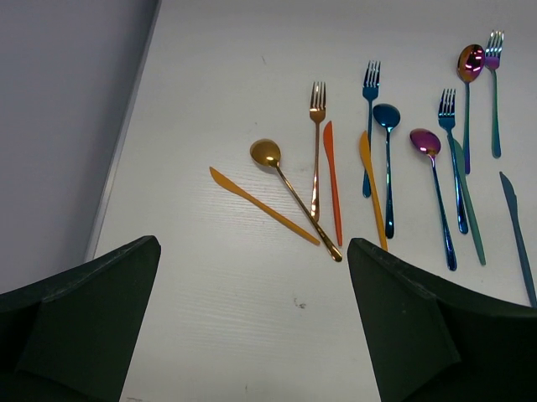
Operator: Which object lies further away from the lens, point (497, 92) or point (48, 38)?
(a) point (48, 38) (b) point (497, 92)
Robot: b
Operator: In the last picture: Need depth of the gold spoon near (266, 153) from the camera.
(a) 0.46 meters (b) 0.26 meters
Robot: a
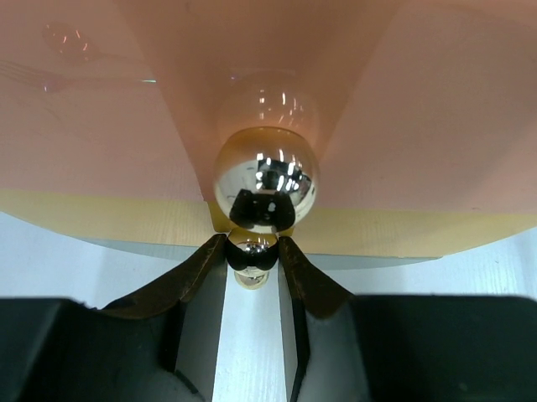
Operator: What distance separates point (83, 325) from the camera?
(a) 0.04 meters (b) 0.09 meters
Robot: a
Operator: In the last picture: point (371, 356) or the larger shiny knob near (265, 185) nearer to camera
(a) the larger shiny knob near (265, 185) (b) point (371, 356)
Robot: b
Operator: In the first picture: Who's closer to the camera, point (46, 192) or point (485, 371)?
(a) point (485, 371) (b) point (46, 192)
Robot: a
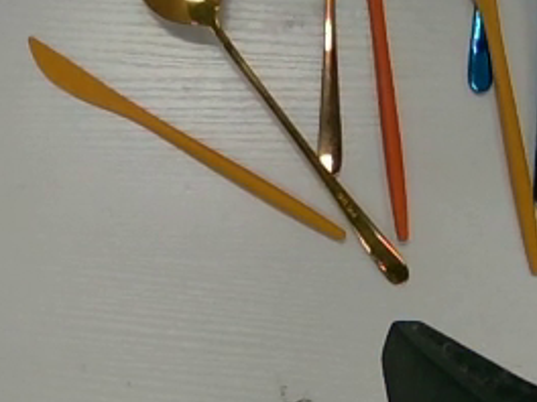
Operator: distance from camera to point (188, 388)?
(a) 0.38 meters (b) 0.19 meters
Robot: a
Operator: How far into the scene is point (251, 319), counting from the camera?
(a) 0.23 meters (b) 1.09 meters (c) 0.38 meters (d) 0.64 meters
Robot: c
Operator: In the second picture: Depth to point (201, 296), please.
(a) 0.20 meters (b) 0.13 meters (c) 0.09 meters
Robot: c
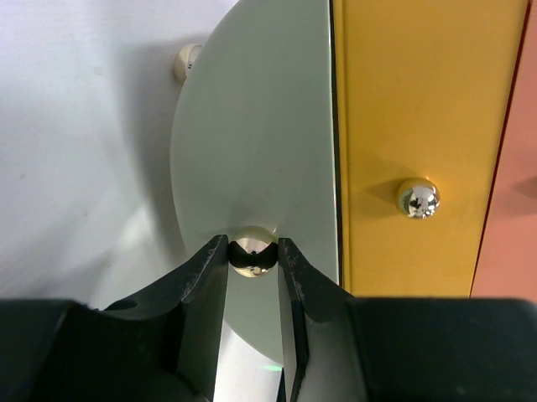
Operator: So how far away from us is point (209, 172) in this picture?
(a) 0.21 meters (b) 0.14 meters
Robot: b
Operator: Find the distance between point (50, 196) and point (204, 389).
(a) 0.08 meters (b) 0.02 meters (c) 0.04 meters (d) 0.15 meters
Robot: a
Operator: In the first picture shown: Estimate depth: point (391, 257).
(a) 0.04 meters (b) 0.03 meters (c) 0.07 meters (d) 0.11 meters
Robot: d
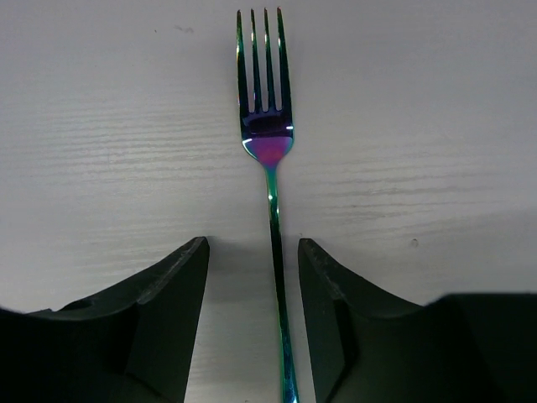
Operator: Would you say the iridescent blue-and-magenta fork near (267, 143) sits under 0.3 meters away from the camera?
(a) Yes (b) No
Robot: a
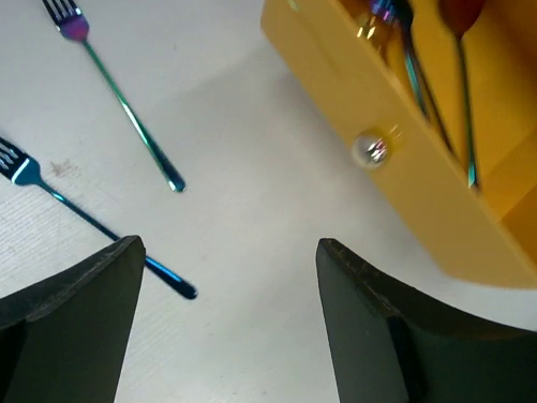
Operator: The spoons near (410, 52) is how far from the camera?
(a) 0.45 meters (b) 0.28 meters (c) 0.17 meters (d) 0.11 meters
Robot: b
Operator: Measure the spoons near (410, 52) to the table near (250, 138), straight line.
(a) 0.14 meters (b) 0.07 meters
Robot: a
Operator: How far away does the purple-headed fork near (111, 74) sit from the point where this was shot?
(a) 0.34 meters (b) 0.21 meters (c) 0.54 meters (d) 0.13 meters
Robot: a
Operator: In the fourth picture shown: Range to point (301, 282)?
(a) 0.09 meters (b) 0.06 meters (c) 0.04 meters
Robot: a
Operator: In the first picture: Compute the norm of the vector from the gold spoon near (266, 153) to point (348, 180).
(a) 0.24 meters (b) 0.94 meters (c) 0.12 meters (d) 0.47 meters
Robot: c
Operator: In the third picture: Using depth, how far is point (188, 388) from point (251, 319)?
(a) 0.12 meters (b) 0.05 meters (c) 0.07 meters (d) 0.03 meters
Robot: b
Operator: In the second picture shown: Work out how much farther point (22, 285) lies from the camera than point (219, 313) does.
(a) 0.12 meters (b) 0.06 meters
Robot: a
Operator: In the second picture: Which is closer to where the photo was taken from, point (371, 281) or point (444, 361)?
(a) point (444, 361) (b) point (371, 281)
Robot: a
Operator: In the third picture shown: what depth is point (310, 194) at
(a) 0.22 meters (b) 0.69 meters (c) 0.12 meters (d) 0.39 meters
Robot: d
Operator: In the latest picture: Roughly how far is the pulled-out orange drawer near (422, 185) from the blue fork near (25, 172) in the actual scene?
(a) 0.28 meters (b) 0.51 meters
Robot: a
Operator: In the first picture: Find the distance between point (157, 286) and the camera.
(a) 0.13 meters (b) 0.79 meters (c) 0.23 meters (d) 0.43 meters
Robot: d
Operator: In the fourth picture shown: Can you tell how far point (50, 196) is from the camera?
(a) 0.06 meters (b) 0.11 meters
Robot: b
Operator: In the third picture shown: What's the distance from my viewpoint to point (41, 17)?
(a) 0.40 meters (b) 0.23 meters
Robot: a
